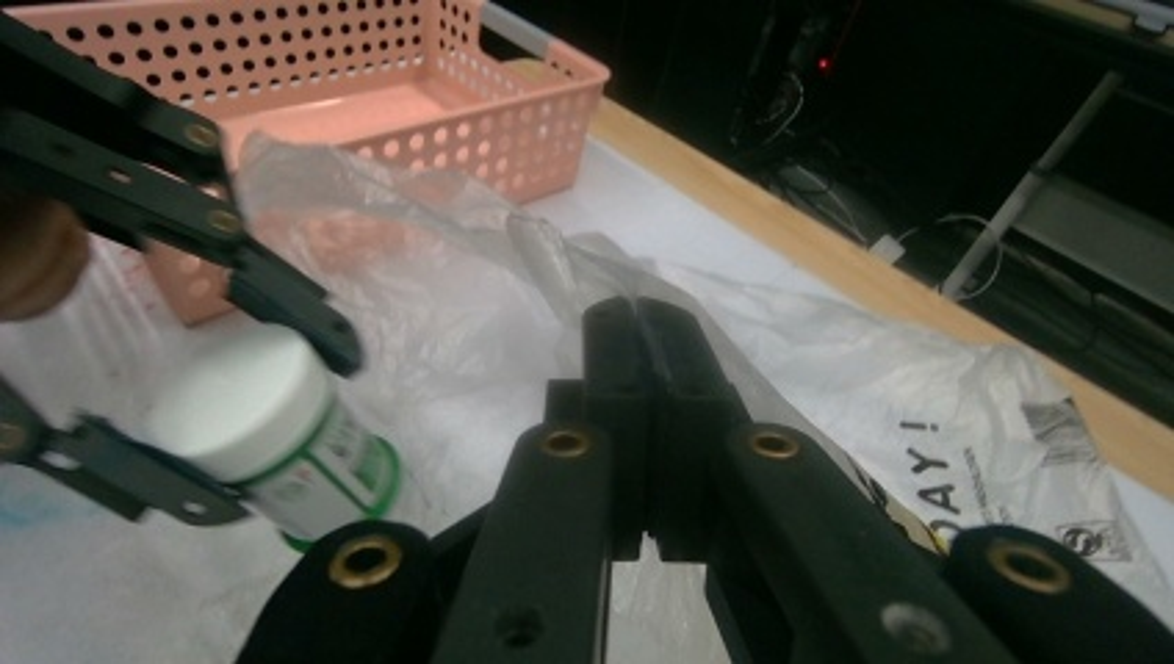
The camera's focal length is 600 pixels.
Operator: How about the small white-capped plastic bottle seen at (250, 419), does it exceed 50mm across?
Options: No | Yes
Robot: No
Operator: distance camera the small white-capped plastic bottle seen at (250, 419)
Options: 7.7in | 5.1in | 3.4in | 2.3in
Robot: 5.1in
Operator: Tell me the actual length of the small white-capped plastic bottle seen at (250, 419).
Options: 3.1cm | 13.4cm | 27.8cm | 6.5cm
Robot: 6.5cm
